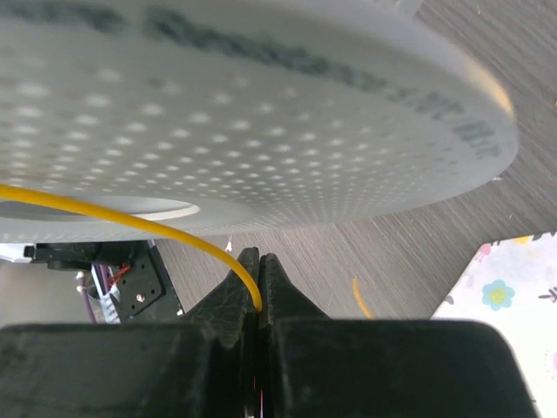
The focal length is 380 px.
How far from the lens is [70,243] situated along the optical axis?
41.4 cm

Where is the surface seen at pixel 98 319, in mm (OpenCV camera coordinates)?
(-265, 162, 542)

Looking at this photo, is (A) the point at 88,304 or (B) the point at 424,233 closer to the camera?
(B) the point at 424,233

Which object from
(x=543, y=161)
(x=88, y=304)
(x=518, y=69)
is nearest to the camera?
(x=543, y=161)

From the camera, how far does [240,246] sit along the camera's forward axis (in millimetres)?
466

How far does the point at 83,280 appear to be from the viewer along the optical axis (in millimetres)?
570

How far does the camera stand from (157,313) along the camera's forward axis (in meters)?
0.499

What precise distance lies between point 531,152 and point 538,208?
0.172 feet

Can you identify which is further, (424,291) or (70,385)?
(424,291)

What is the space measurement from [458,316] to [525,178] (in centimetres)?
14.1

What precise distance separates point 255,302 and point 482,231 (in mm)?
329

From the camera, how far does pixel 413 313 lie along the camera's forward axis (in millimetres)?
369

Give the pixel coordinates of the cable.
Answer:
(77, 208)

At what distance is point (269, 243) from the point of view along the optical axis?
45.1 centimetres

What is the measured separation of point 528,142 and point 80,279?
606mm

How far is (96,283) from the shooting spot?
55.9cm

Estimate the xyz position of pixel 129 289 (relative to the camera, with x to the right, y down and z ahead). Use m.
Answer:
(-0.210, 0.113, 0.520)

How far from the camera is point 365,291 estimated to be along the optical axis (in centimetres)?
39.3
